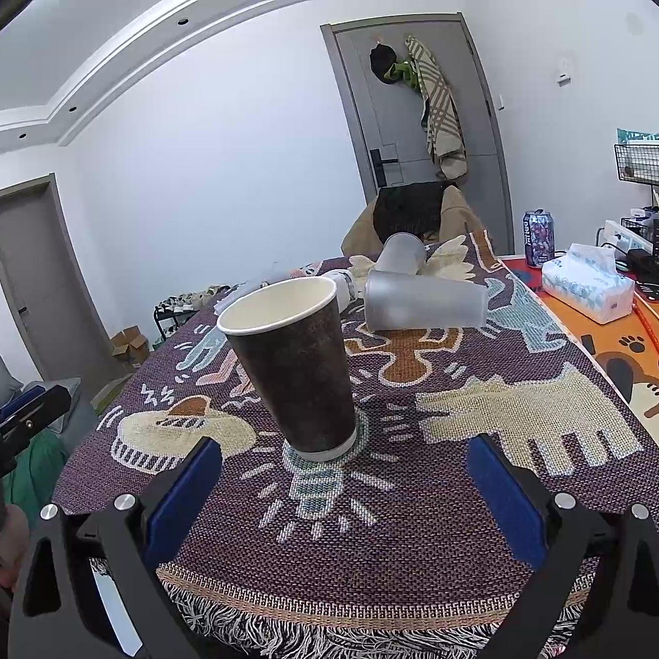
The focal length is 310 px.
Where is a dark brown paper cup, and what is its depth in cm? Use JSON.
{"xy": [293, 364], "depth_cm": 19.3}
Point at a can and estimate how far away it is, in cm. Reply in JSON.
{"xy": [538, 238], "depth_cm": 48.4}
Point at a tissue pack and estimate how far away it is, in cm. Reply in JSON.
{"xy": [589, 289], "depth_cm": 31.5}
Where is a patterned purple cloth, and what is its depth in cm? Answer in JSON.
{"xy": [394, 507], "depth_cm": 19.6}
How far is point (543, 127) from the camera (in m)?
0.900
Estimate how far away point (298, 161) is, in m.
1.628
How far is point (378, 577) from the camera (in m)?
0.152
